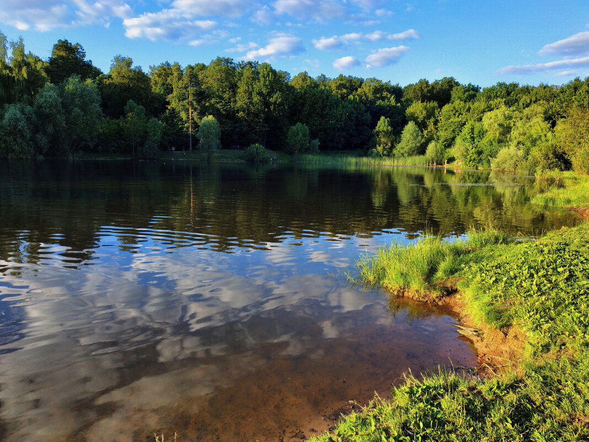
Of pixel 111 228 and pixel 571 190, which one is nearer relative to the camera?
pixel 111 228

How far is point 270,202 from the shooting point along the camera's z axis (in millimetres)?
26219

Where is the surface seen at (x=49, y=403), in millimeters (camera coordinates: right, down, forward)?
(-3526, 2618, 5457)

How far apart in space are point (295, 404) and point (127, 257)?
9035 millimetres

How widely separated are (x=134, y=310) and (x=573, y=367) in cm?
826

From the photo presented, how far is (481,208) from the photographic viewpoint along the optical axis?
86.7 feet

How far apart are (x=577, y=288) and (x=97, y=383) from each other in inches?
340

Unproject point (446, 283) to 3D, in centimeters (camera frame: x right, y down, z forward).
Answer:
(418, 172, 1045)

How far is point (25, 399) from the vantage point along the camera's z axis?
18.1 ft

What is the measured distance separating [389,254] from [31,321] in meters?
9.29

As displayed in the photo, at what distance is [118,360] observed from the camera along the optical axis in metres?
6.61

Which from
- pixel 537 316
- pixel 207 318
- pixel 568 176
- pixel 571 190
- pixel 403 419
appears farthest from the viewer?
pixel 568 176

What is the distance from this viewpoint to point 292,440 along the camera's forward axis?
193 inches

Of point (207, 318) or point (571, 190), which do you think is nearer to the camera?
point (207, 318)

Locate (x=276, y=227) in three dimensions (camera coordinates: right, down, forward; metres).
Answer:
(-0.87, 0.32, 18.45)

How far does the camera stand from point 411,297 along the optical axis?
10.1 metres

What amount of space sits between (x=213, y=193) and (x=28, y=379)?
81.6 feet

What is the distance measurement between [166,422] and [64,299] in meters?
5.42

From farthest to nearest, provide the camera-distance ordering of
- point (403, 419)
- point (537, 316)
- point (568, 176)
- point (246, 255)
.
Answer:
1. point (568, 176)
2. point (246, 255)
3. point (537, 316)
4. point (403, 419)

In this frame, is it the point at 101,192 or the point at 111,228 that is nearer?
the point at 111,228

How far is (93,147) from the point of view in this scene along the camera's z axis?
79312mm

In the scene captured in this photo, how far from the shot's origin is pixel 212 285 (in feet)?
33.9

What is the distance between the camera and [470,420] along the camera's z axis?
14.5 feet
